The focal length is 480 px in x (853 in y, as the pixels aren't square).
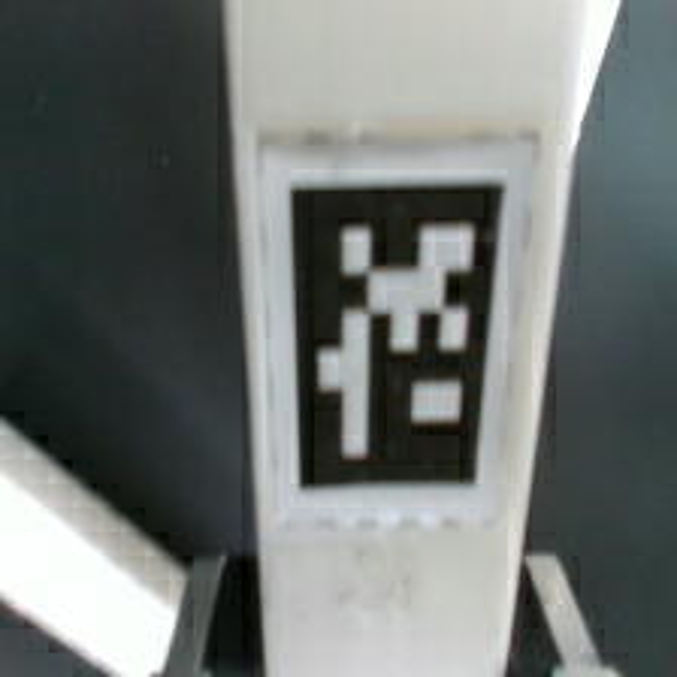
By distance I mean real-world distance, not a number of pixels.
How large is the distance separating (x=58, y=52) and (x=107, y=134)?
0.022m

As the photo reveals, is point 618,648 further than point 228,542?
Yes

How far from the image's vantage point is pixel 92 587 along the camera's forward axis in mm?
165

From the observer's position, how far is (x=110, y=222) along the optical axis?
0.186 m

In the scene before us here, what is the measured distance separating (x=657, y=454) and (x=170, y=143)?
31.6 cm

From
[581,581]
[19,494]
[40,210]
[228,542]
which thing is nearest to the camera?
[19,494]

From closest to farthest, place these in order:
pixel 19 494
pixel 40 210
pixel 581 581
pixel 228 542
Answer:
1. pixel 19 494
2. pixel 40 210
3. pixel 228 542
4. pixel 581 581

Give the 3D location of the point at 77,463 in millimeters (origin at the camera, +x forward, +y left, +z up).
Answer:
(189, 105, -29)

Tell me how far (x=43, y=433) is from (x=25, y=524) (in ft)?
0.109

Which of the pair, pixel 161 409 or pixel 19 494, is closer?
pixel 19 494

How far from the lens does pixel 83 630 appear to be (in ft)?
0.544

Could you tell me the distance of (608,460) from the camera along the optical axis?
0.985 ft

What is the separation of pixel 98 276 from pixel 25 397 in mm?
36

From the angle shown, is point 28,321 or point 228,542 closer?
point 28,321

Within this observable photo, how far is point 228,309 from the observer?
20.6cm

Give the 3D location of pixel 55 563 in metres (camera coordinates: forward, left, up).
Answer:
(0.160, 0.096, -0.043)

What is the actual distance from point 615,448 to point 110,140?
29.7 cm

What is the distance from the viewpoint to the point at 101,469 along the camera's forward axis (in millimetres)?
193

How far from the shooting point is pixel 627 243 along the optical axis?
289 mm

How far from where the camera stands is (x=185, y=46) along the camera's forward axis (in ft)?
0.630

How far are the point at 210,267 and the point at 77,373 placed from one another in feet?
0.181

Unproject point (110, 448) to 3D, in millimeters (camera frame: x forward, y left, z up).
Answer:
(193, 94, -26)

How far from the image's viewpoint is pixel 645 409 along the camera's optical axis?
12.18 inches
